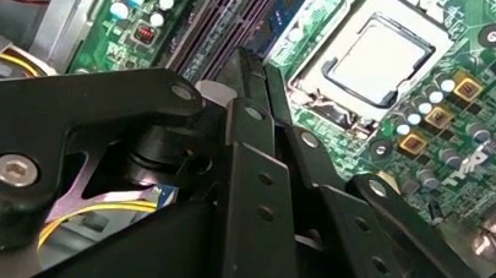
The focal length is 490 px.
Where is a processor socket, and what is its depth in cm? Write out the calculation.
Pixel: (382, 44)
Endpoints: (337, 105), (412, 4)
Span in pixels = sqrt((412 - 337)^2 + (105 - 4)^2) = 126 px
Physical span ≈ 5.6 cm
Distance from the camera = focal length * physical span / span in pixels = 490 * 5.6 / 126 = 21.8 cm
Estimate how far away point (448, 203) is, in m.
0.269
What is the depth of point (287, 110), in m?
0.146
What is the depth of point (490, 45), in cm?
21.7
